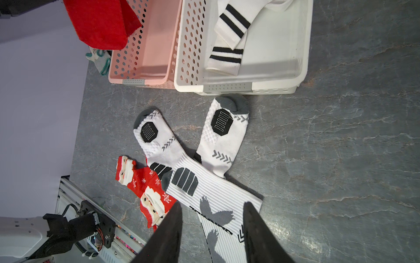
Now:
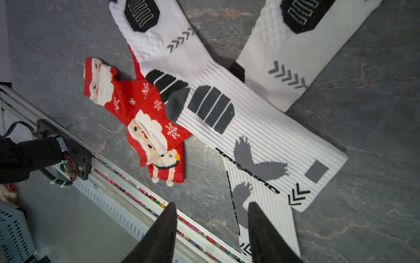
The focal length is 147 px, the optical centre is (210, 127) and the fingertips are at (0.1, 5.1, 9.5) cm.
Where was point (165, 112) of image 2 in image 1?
[161, 186]
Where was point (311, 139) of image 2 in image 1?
[241, 192]
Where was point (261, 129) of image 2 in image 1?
[214, 190]
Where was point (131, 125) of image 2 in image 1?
[142, 197]
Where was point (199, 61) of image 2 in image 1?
[178, 154]
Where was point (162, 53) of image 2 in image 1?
[159, 151]
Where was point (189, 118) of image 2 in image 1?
[172, 189]
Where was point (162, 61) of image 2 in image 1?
[158, 156]
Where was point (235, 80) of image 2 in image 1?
[195, 163]
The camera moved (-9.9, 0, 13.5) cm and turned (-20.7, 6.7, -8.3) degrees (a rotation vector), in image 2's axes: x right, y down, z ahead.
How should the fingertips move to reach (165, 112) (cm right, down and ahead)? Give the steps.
In image 1: (161, 186)
Lens distortion: small, but non-square pixels can throw off triangulation
Depth by eye ≈ 21.7 cm
Right of the camera = (x − centre x) × depth ÷ focal length = (165 − 210) × 21.7 ÷ 147 = -6.6 cm
Down from the camera = (y − centre y) × depth ÷ focal length = (112 − 127) × 21.7 ÷ 147 = -2.2 cm
Offset = (right, down, depth) − fingertips = (-6.6, -2.2, 21.7) − (0.1, 5.1, 9.5) = (-6.7, -7.3, 12.2) cm
Between the fingers? no
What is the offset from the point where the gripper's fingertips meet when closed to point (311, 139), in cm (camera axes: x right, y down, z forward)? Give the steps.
In image 1: (241, 192)
Lens distortion: small
Without the rotation = (241, 192) rotated by (20.7, -6.7, 8.3) degrees = (216, 137)
Parallax in x = 216 − 311 = -95 px
Pixels from centre = 216 − 210 = 6 px
Depth = (focal length × move right − pixels from centre × move ahead) ÷ parallax = (147 × (-9.9) − 6 × 13.5) ÷ (-95) = (-1455.3 − 81) ÷ (-95) = -1536.3 ÷ (-95) = 16.2 cm
Right of the camera = (x − centre x) × depth ÷ focal length = (311 − 210) × 16.2 ÷ 147 = 11.1 cm
Down from the camera = (y − centre y) × depth ÷ focal length = (139 − 127) × 16.2 ÷ 147 = 1.3 cm
Offset = (right, down, depth) − fingertips = (11.1, 1.3, 16.2) − (0.1, 5.1, 9.5) = (11.0, -3.8, 6.7) cm
Between the fingers? no
